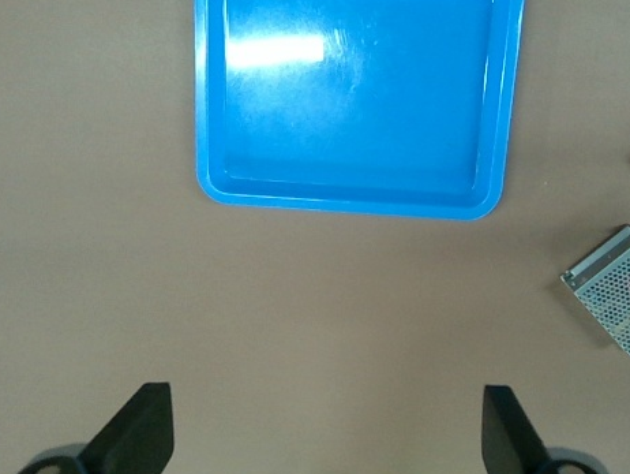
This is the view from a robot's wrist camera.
> Say how far the spot at pixel 322,226 is from the spot at pixel 606,109. Report lengths in centimetres. Format: JSON
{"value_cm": 33.9}
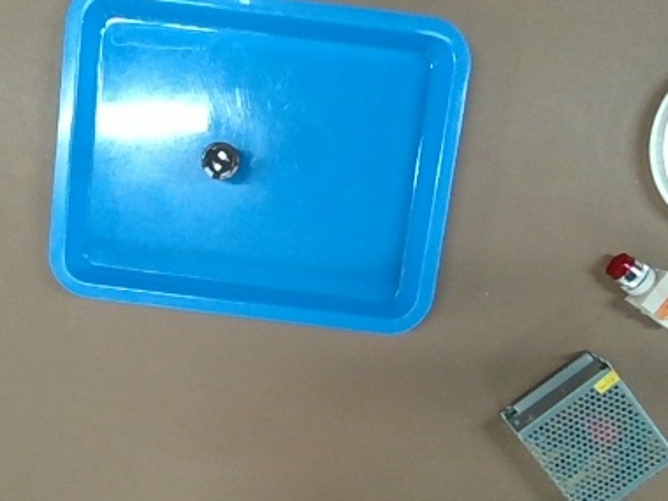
> Say how far the spot at pixel 370,315 is from the spot at pixel 535,306. Report lengths in centimetres. Format: JSON
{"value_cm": 15.5}
